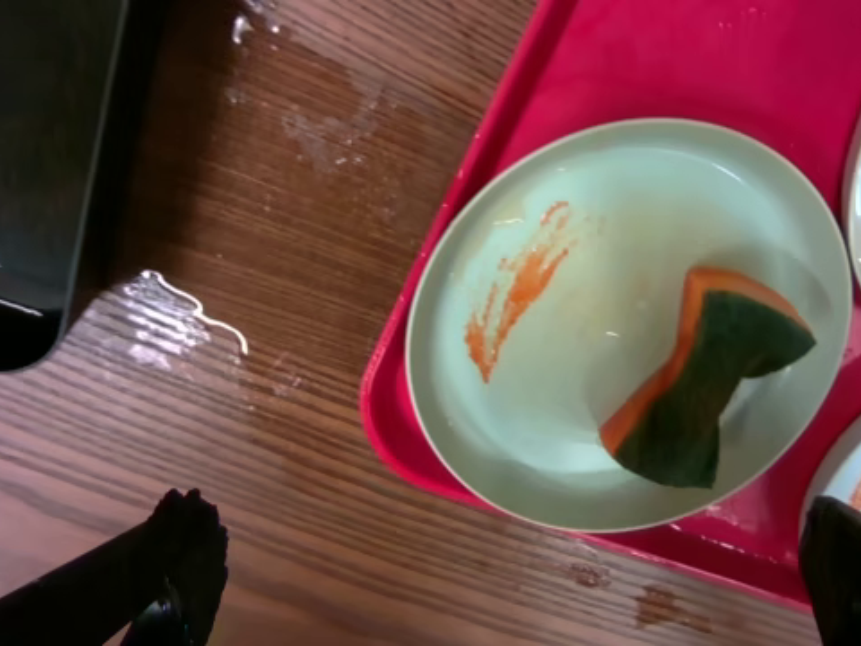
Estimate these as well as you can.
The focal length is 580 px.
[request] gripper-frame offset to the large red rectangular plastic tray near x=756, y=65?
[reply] Right: 9.1 cm, up: 6.4 cm, forward: 16.6 cm.
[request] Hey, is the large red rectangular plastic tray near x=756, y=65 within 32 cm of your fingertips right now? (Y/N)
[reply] Y.
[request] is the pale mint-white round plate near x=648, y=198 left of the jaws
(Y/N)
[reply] N.
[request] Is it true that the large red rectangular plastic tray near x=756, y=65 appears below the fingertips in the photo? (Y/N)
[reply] N.
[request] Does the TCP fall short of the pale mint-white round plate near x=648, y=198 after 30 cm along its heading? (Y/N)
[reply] N.
